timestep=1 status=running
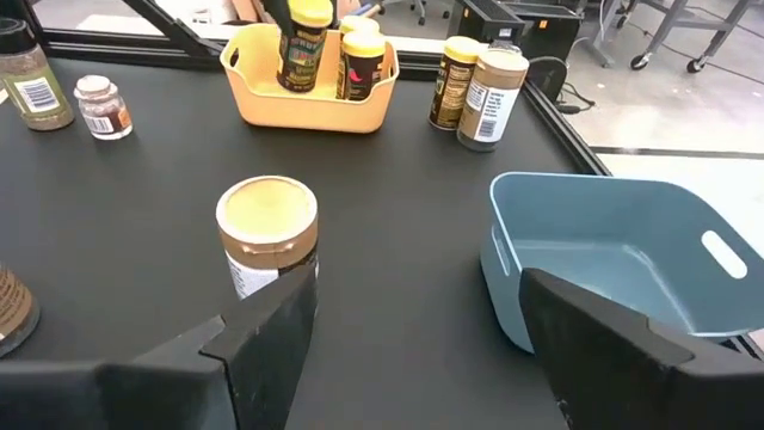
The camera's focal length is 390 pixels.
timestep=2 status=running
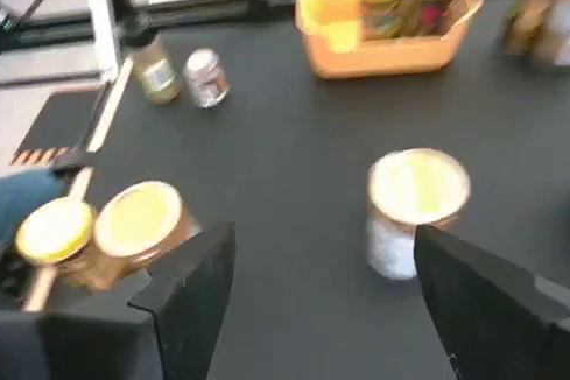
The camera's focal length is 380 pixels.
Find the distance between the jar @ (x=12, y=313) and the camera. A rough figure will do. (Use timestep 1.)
Approximately 10 inches.
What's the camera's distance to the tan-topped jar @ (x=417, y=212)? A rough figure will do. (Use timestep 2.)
Close to 9 inches.
